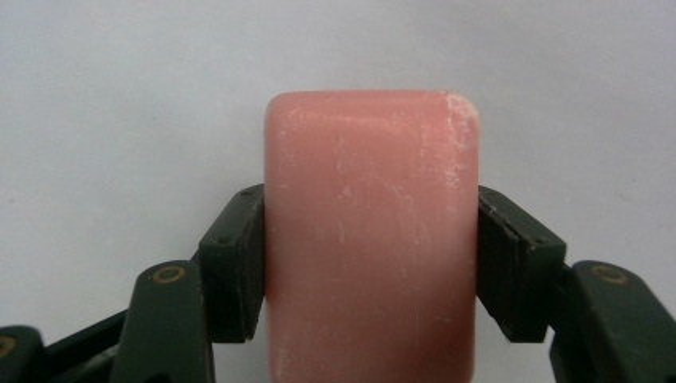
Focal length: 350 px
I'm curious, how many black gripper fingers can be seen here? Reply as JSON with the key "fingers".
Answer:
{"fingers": 2}
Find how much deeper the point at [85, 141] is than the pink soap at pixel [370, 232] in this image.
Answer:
44 mm
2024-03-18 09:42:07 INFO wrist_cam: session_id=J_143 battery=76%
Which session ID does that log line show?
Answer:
J_143
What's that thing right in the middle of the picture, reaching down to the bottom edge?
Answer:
a pink, rounded block like a bar of soap
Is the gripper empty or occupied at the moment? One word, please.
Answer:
Occupied
